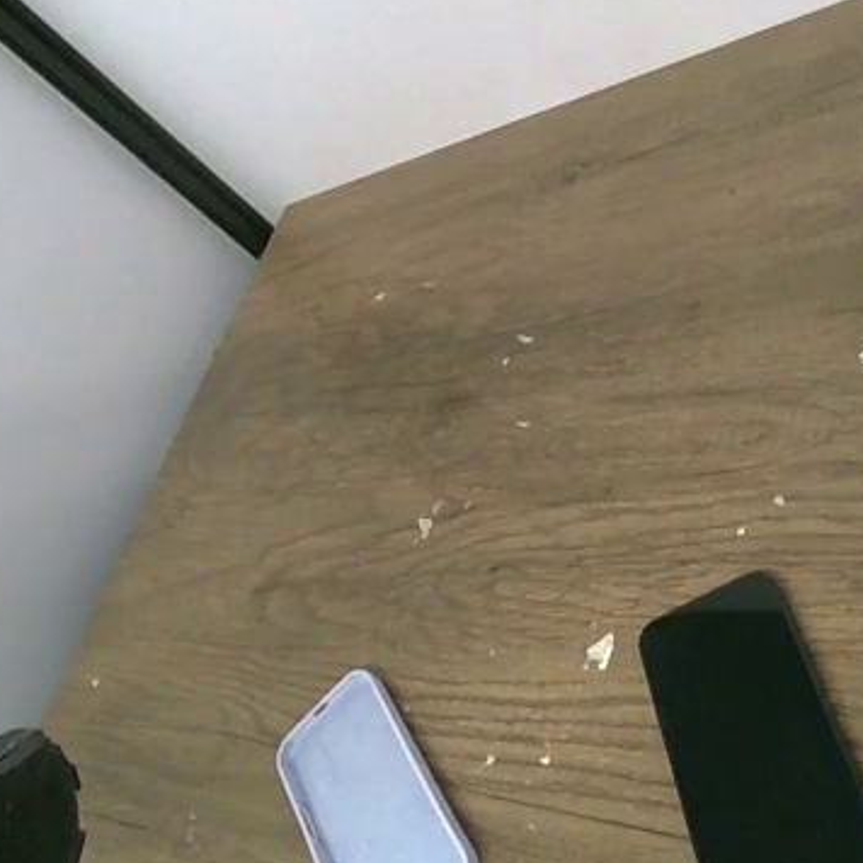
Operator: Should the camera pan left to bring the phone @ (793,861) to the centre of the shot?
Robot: No
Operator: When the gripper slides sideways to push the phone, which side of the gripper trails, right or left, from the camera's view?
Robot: Left
